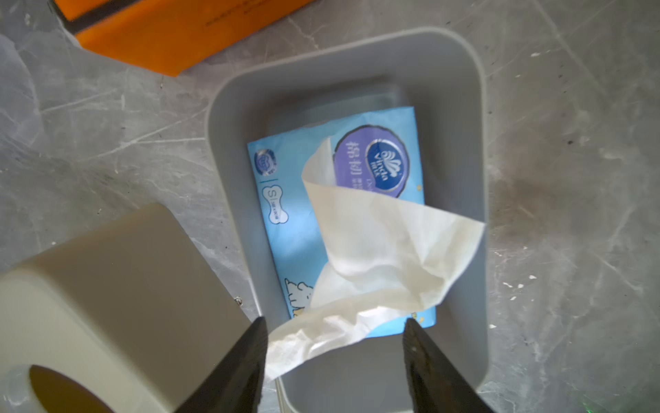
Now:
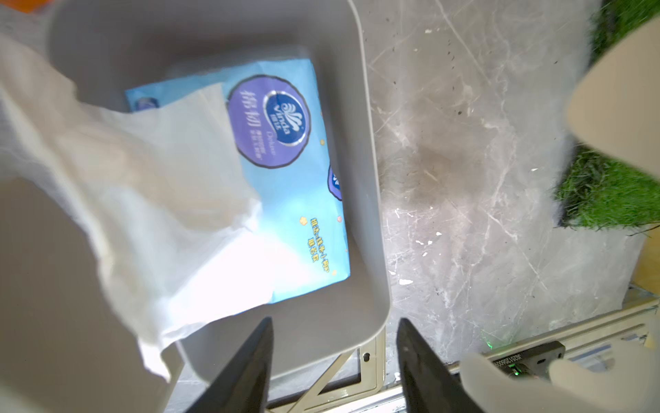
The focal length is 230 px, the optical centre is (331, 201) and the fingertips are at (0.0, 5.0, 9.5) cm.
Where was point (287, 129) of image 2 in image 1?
[385, 175]
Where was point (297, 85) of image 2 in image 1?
[398, 133]
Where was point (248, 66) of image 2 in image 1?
[353, 117]
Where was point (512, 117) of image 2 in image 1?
[644, 146]
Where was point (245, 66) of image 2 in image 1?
[351, 118]
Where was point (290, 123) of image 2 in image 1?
[388, 169]
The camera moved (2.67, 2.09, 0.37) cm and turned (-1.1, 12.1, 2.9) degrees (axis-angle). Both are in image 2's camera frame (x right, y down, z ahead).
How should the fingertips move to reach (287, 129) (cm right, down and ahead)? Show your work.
In image 1: (385, 175)
Lens distortion: small
Corrected for the turn = (385, 175) rotated by (1.1, -12.1, -2.9) degrees = (334, 170)
Shift in x = 334 - 287 = 47 px
Pixels from centre = 334 - 331 = 3 px
Depth = (focal length · move right - pixels from centre · move ahead) / shift = (230 · 2.67 - 3 · 0.37) / 47 = (614.1 - 1.11) / 47 = 612.99 / 47 = 13.0 cm
Right of the camera ≈ -2.5 cm
Down from the camera ≈ -3.8 cm
From the fingertips = (right, down, depth) - fingertips = (-2.5, -3.8, 13.0) - (0.0, 5.0, 9.5) = (-2.5, -8.8, 3.5) cm
Is that point where the fingertips would close? no
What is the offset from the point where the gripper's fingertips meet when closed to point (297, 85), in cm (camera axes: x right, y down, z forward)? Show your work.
In image 1: (398, 133)
Lens distortion: small
Corrected for the turn = (398, 133) rotated by (1.1, -12.1, -2.9) degrees = (344, 129)
Shift in x = 344 - 297 = 47 px
Pixels from centre = 344 - 331 = 13 px
Depth = (focal length · move right - pixels from centre · move ahead) / shift = (230 · 2.67 - 13 · 0.37) / 47 = (614.1 - 4.81) / 47 = 609.29 / 47 = 13.0 cm
Right of the camera ≈ -1.9 cm
Down from the camera ≈ -6.1 cm
From the fingertips = (right, down, depth) - fingertips = (-1.9, -6.1, 13.0) - (0.0, 5.0, 9.5) = (-1.9, -11.1, 3.5) cm
Is that point where the fingertips would close? no
